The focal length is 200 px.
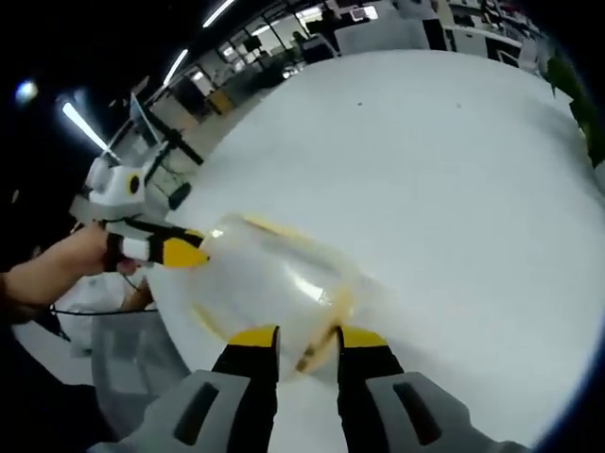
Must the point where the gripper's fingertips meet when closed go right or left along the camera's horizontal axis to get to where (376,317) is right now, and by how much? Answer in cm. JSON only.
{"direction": "right", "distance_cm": 5.6}

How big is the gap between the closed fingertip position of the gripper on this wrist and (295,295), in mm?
66

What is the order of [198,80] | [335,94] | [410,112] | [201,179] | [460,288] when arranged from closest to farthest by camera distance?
[460,288], [410,112], [335,94], [201,179], [198,80]

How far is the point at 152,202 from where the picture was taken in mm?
1568

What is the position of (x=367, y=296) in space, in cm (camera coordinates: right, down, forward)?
(6.0, 6.3, 18.3)

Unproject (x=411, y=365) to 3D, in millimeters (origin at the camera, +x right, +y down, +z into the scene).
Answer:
(95, 119, 132)

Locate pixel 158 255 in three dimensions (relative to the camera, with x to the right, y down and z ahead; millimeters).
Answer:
(-149, 22, 162)

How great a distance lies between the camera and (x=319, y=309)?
0.177 metres

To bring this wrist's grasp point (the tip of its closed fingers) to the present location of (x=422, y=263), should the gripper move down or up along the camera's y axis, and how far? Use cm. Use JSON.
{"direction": "up", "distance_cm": 2.5}

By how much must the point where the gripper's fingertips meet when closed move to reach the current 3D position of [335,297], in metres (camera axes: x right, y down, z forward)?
(0.016, 0.005, 0.051)

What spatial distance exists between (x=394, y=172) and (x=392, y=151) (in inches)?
1.71

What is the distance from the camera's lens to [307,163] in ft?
1.060

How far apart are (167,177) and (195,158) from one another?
0.824ft

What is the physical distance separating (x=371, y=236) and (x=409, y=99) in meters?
0.322

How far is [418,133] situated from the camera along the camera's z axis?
25.0 centimetres

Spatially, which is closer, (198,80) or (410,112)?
(410,112)

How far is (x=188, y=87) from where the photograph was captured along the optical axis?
11.562ft

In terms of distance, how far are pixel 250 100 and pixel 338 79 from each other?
4.424 meters

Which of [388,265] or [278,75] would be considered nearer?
[388,265]

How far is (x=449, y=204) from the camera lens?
18.3 centimetres

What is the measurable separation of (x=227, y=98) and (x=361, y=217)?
498.3 centimetres

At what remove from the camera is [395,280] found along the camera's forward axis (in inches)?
7.01

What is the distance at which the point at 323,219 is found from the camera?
0.252 meters

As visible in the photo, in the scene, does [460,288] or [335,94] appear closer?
[460,288]

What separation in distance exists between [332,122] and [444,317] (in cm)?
38.4

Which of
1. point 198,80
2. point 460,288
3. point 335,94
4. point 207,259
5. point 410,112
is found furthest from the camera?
point 198,80

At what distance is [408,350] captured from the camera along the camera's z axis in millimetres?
140
